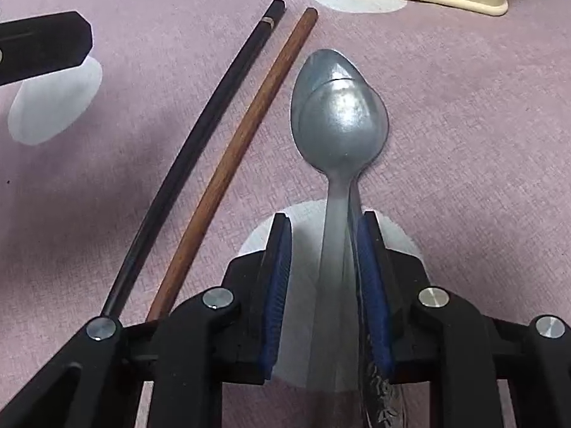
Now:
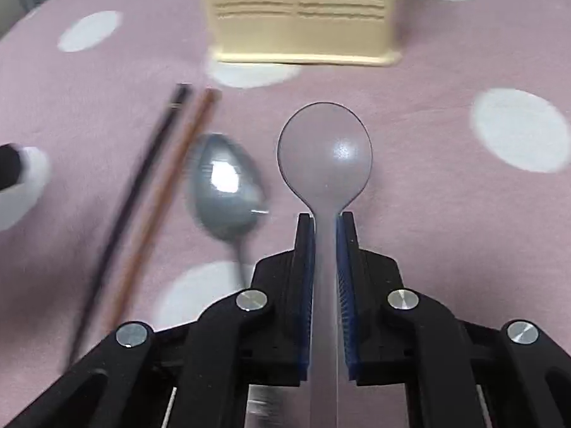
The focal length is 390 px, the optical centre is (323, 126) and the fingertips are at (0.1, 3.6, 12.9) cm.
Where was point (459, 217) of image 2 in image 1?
out of view
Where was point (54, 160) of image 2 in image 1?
[108, 71]
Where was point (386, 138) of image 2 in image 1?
[506, 86]
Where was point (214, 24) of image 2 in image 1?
out of view
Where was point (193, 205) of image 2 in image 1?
[297, 129]
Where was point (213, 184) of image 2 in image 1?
[324, 106]
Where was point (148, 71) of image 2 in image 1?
out of view
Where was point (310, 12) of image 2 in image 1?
out of view
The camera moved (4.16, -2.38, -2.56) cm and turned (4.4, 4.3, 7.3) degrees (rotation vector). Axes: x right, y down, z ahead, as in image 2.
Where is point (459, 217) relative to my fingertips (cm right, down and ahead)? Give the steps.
In image 1: out of view, so can't triangulate
Estimated depth ≈ 18.1 cm
Right of the camera ≈ 6.7 cm
Down from the camera ≈ 4.5 cm
From the fingertips = (right, down, depth) − fingertips = (6.7, 4.5, 18.1) − (0.1, 3.6, 12.9) = (6.6, 0.9, 5.2) cm
Between the fingers? no
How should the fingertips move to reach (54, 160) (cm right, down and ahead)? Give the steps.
In image 1: (108, 71)
Lens distortion: too large to triangulate
Estimated depth ≈ 21.4 cm
Right of the camera ≈ -18.1 cm
Down from the camera ≈ 2.3 cm
From the fingertips = (right, down, depth) − fingertips = (-18.1, 2.3, 21.4) − (0.1, 3.6, 12.9) = (-18.2, -1.3, 8.5) cm
Between the fingers? no
